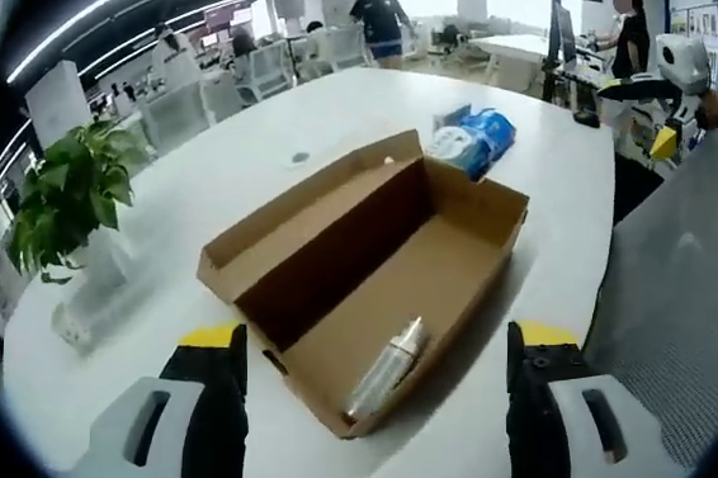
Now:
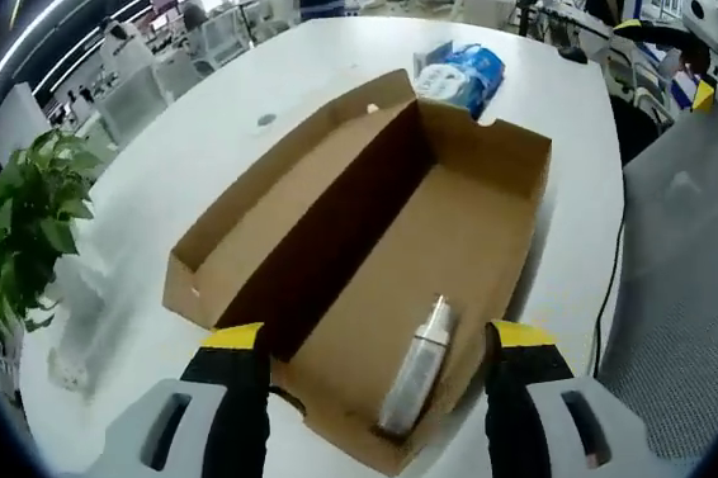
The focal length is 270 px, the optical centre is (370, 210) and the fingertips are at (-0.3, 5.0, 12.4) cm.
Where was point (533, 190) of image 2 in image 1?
[507, 240]
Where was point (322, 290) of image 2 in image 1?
[322, 300]
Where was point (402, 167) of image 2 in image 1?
[405, 213]
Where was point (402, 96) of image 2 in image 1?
[412, 153]
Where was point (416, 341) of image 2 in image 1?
[390, 348]
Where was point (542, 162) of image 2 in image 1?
[518, 217]
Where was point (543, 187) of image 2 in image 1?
[515, 237]
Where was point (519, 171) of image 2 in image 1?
[498, 224]
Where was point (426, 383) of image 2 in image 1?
[390, 382]
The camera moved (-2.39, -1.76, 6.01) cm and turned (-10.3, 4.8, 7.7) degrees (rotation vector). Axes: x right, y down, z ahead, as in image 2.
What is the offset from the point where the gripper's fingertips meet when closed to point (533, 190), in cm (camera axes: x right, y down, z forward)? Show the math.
In image 1: (507, 240)
Lens distortion: too large to triangulate
Estimated depth ≈ 24.7 cm
Right of the camera ≈ 17.1 cm
Down from the camera ≈ -2.1 cm
Offset = (right, down, depth) − fingertips = (17.1, -2.1, 24.7) − (-0.3, 5.0, 12.4) = (17.4, -7.1, 12.3) cm
Is that point where the fingertips would close? no
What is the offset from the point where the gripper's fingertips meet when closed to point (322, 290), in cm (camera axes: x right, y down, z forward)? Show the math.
In image 1: (322, 300)
Lens distortion: too large to triangulate
Estimated depth ≈ 24.3 cm
Right of the camera ≈ -4.5 cm
Down from the camera ≈ 7.5 cm
Offset = (right, down, depth) − fingertips = (-4.5, 7.5, 24.3) − (-0.3, 5.0, 12.4) = (-4.2, 2.5, 11.9) cm
Is that point where the fingertips would close? no
